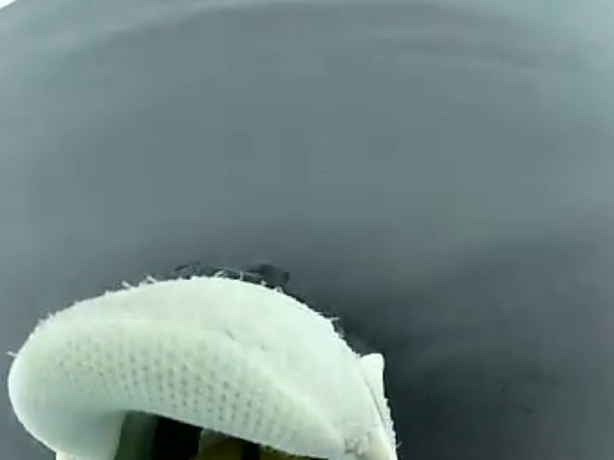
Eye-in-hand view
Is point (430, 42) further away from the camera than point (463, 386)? Yes
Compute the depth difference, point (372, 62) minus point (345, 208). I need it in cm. 3.1 cm
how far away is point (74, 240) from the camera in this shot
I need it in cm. 15.5 cm
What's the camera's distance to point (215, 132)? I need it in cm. 17.4 cm
